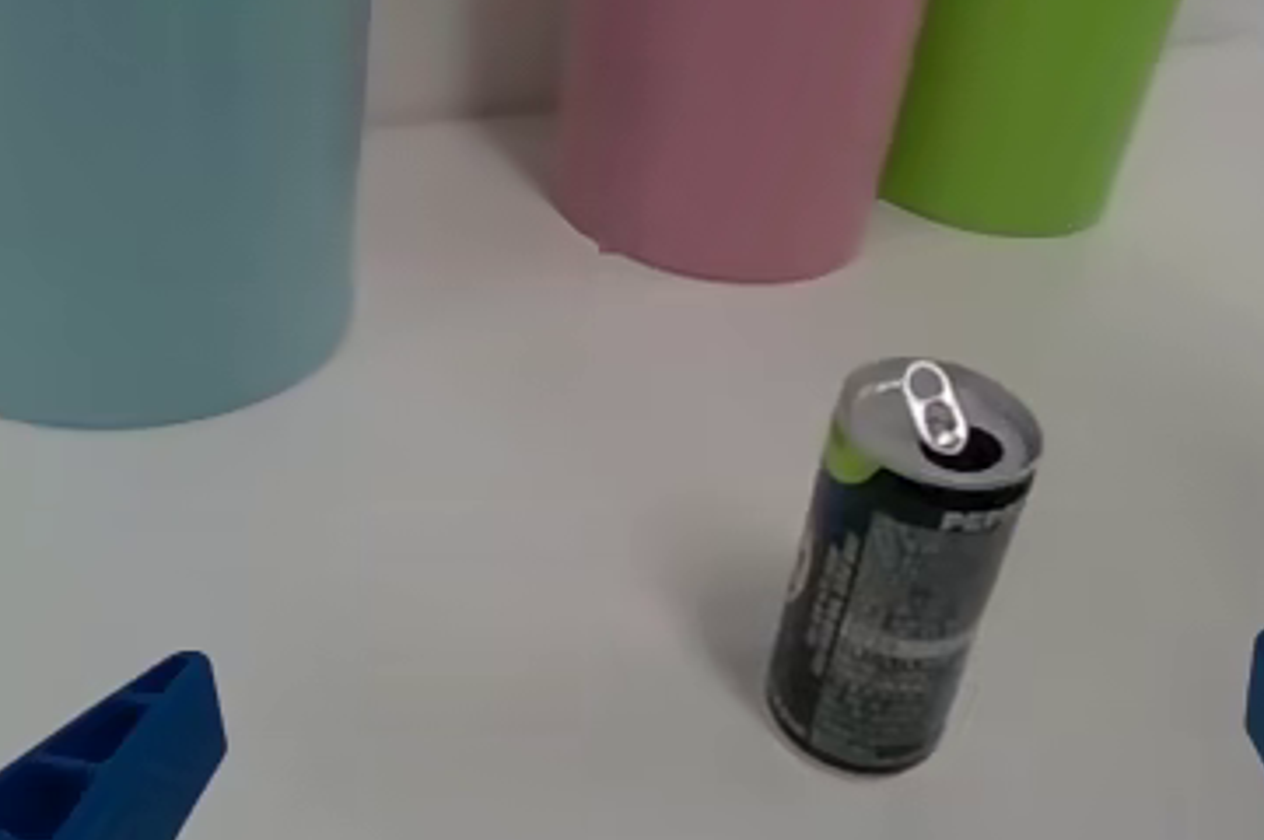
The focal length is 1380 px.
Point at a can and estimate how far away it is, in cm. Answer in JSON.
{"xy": [919, 491], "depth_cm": 32.6}
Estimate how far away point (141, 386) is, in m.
0.435
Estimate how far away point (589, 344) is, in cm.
53.4
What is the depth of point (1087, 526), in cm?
48.5
